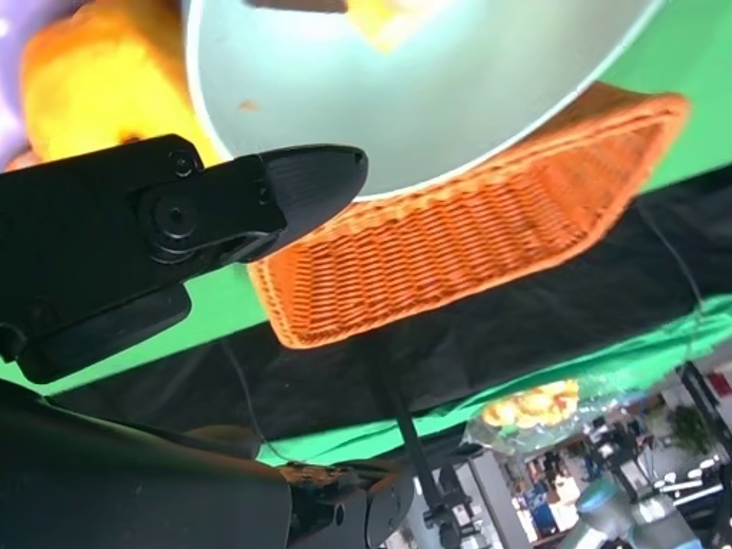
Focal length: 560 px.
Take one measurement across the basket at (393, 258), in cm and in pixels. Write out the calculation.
Physical span ~ 31.7 cm
Edge pixels: (272, 325), (685, 120)
Apparent span = sqrt((685 - 272)**2 + (325 - 120)**2) = 461 px
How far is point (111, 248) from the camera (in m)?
0.074
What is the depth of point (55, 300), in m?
0.067
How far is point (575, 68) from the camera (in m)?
0.281
